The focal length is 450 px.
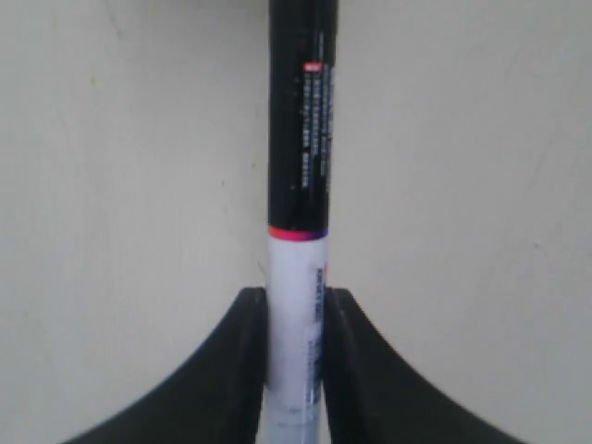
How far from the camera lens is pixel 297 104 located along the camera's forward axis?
93mm

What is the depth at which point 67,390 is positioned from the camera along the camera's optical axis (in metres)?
0.300

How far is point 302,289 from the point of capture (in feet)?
0.337

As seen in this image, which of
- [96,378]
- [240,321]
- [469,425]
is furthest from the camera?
[96,378]

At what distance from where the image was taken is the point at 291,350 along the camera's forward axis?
0.106m

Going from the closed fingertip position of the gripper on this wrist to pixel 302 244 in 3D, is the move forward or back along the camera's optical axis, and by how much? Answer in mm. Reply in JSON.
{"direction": "back", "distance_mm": 19}

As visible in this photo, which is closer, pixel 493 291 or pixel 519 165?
pixel 519 165

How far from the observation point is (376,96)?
0.529 feet

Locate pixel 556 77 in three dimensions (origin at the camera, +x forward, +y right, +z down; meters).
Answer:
(0.146, 0.083, -0.039)

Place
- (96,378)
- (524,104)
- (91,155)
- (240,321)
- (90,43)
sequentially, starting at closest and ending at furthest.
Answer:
(240,321) < (524,104) < (90,43) < (91,155) < (96,378)

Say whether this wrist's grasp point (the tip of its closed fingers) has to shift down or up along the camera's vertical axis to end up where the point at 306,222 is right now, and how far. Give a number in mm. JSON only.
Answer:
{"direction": "up", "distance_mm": 27}

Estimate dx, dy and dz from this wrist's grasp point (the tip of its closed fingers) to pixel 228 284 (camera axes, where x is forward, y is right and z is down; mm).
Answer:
(102, -34, 9)

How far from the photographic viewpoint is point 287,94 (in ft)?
0.305

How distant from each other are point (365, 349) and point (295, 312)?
22 millimetres

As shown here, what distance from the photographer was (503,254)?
18.2 cm

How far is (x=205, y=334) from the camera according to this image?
244 millimetres

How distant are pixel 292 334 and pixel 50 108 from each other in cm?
15.1

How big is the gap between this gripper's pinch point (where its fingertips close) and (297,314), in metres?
0.017

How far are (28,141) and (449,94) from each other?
17.8 cm

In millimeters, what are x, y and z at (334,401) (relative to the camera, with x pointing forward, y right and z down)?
(94, 8, 41)

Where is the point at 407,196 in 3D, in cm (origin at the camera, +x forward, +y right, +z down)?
(17.8, 4.4, -0.2)

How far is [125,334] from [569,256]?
22.3cm

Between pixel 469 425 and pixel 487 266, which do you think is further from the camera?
pixel 487 266

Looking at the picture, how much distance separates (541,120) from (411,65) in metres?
0.047

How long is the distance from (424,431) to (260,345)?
1.65 inches

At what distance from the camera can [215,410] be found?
66mm

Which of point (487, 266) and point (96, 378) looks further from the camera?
point (96, 378)
